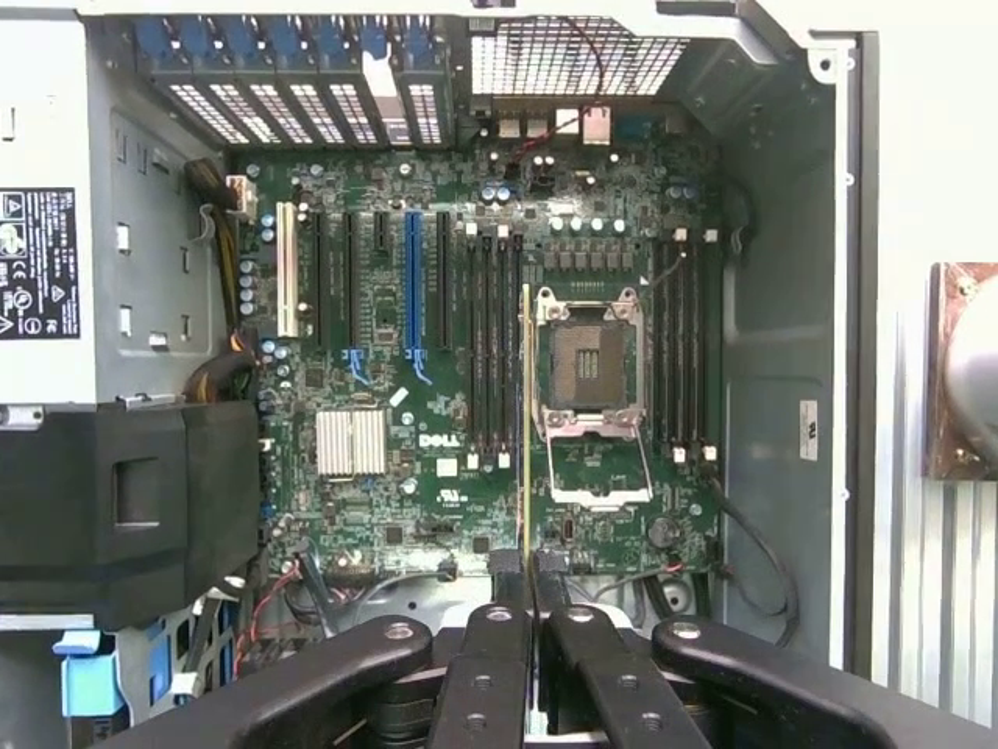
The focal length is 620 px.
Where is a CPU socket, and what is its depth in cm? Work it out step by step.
Pixel: (590, 351)
Edge pixels: (585, 299), (595, 508)
Span in pixels = sqrt((595 - 585)**2 + (508 - 299)**2) = 209 px
True span ~ 13.7 cm
Depth = focal length * true span / span in pixels = 620 * 13.7 / 209 = 40.6 cm
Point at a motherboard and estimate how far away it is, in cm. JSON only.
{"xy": [487, 319], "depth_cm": 40.9}
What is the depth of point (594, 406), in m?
0.413
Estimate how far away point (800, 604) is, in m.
0.320
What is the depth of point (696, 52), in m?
0.305
